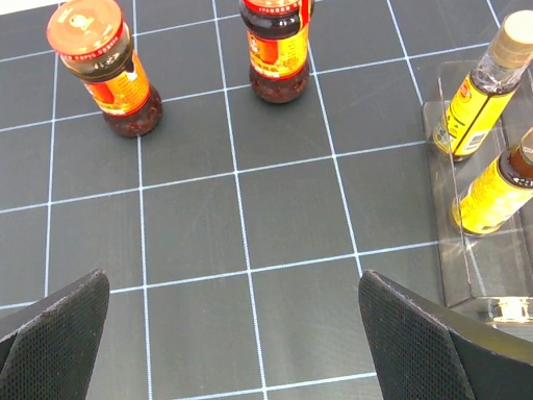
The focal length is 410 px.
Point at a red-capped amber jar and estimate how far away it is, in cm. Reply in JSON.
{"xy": [87, 28], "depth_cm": 34.0}
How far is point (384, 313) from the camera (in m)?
0.13
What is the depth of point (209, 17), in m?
0.51
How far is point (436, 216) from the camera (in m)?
0.39
